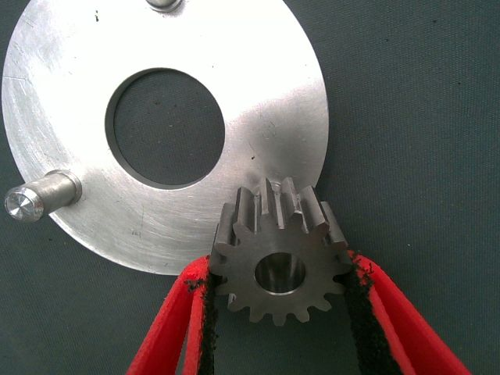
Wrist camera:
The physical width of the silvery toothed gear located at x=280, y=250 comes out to 1.5 inches.
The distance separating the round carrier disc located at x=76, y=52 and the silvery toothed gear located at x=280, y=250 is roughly 4.4 inches.
